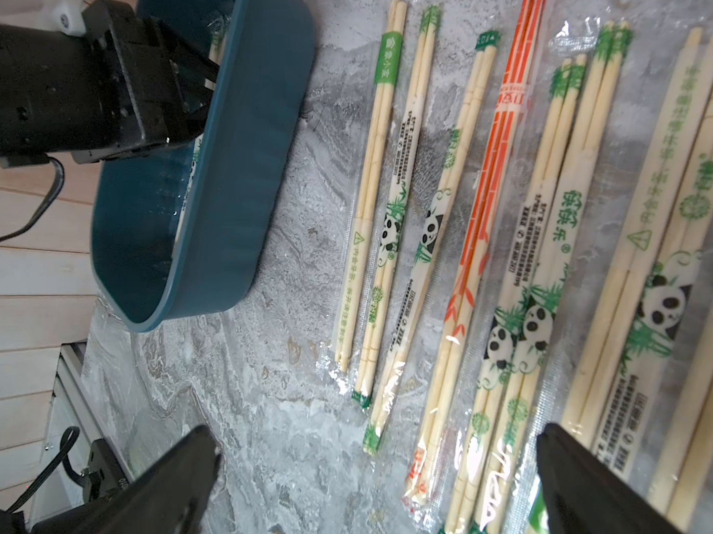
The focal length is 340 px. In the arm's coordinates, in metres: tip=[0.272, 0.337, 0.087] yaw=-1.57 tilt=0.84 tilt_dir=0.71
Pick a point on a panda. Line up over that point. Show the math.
Panda: pixel (663, 303)
Spot straight below the gripper: (476, 394)
Offset right in the picture: about 0.067 m
Offset up in the picture: about 0.038 m
Picture right, in the arm's axes = (cos(yaw), sin(yaw)) = (cos(-1.57), sin(-1.57)) = (0.001, -1.000)
Picture up, in the arm's axes = (-sin(yaw), cos(yaw)) = (1.000, 0.001)
Move = offset right * picture right + offset up * picture up = 0.067 * (0.001, -1.000) + 0.038 * (1.000, 0.001) = (0.038, -0.067) m
Goal = tip + move = (0.272, 0.337) + (0.038, -0.067) = (0.310, 0.270) m
Distance to move = sqrt(0.038^2 + (-0.067)^2) = 0.077 m
Lined up before moving (within 0.02 m)? 0.077 >= 0.02, so no
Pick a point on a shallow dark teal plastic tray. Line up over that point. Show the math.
Shallow dark teal plastic tray: pixel (140, 194)
Spot straight below the gripper: (476, 394)
Offset right in the picture: about -0.285 m
Offset up in the picture: about 0.125 m
Picture right, in the arm's axes = (cos(yaw), sin(yaw)) = (cos(-1.57), sin(-1.57)) = (0.001, -1.000)
Picture up, in the arm's axes = (-sin(yaw), cos(yaw)) = (1.000, 0.001)
Move = offset right * picture right + offset up * picture up = -0.285 * (0.001, -1.000) + 0.125 * (1.000, 0.001) = (0.125, 0.285) m
Goal = tip + move = (0.272, 0.337) + (0.125, 0.285) = (0.397, 0.622) m
Distance to move = sqrt(0.125^2 + 0.285^2) = 0.311 m
Lined up before moving (within 0.02 m)? 0.311 >= 0.02, so no
